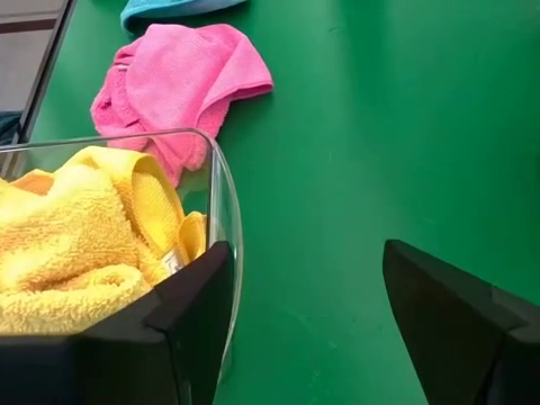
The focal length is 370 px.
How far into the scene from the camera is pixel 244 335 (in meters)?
0.27

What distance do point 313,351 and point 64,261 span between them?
0.572 ft

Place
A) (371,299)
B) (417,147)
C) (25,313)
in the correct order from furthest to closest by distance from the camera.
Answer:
(417,147) → (371,299) → (25,313)

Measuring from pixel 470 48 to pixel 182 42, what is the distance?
10.91 inches

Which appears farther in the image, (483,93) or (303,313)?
(483,93)

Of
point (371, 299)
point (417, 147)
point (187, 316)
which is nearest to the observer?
point (187, 316)

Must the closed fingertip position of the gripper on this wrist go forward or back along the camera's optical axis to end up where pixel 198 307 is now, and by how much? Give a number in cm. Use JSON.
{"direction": "back", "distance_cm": 3.4}

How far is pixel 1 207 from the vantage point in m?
0.17

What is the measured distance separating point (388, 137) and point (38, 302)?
28.2cm

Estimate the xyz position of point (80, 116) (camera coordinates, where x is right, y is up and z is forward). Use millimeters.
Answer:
(-192, 87, 372)

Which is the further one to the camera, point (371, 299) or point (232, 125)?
point (232, 125)

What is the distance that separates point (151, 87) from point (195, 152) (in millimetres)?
76

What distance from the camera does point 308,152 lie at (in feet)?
1.07

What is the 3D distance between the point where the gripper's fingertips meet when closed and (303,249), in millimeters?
182

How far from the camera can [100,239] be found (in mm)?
169

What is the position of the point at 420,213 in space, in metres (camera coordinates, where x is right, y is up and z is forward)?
(0.119, -0.009, 0.291)

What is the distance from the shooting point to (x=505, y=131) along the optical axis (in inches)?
12.28

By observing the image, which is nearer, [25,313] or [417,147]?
[25,313]

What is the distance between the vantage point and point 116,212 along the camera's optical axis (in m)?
0.18

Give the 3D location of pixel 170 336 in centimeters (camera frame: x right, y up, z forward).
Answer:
(-1.7, -2.2, 6.1)

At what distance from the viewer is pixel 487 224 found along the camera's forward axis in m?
0.28

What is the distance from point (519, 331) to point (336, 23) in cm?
39.5

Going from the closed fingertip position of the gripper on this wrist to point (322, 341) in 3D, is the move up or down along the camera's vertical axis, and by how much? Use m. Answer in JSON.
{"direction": "down", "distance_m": 0.080}

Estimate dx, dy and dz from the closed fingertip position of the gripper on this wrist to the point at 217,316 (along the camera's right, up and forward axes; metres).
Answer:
(-0.024, -0.009, -0.021)

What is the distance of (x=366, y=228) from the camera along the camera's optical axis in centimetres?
29.1

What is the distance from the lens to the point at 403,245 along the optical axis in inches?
3.90

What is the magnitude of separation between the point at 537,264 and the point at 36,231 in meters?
0.32
